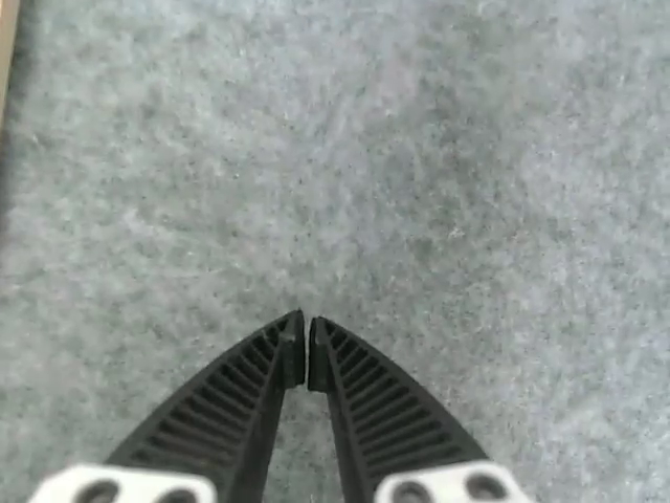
Input: From the camera's point of view, how much farther is point (x=615, y=362) than point (x=285, y=197)? Roughly is fine.
Output: 21 mm
Input: Which sits closer to the camera, point (x=585, y=184) or point (x=65, y=127), in this frame?
a: point (x=585, y=184)
b: point (x=65, y=127)
Output: b: point (x=65, y=127)
Input: In this image, is point (x=204, y=354) over 70 mm away from the camera?
a: No
b: Yes
Output: b: Yes
Input: Looking at this photo, what's the depth of point (x=541, y=50)?
a: 73 mm
b: 154 mm
c: 327 mm
Output: b: 154 mm
Input: Give the depth of point (x=553, y=298) relative to the camera.
a: 300 mm
b: 151 mm
c: 595 mm
Output: b: 151 mm
Input: Can you measure point (x=553, y=298) to point (x=541, y=50)?
a: 133 mm
b: 48 mm
c: 80 mm
Output: c: 80 mm
